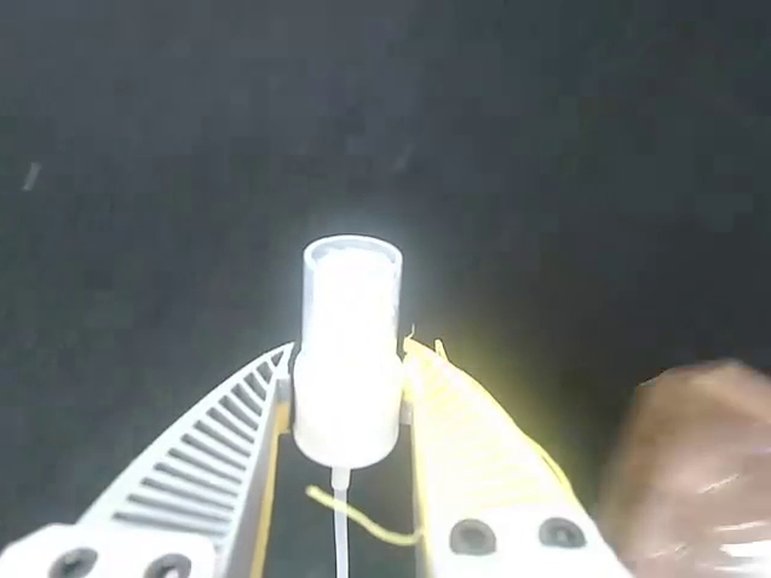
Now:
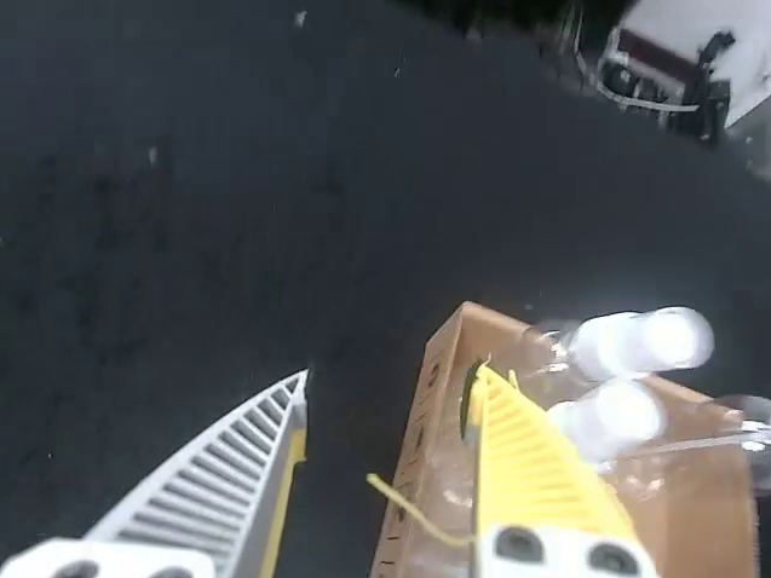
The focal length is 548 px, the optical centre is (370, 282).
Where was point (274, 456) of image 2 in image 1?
on the gripper
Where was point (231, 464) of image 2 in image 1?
on the gripper
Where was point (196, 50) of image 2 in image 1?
[445, 67]
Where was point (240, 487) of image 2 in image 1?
on the gripper
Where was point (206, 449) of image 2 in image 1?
on the gripper
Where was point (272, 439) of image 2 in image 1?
on the gripper
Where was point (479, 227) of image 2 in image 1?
[742, 280]
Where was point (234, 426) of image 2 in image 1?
on the gripper
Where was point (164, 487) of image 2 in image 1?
on the gripper
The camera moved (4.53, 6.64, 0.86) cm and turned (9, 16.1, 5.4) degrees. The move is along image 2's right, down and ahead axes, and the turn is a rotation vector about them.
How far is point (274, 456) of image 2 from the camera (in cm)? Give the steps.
In image 1: it moves with the camera, so can't triangulate
Depth by eye ≈ 9.6 cm
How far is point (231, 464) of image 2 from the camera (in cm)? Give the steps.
In image 1: it moves with the camera, so can't triangulate
Depth by eye ≈ 9.2 cm
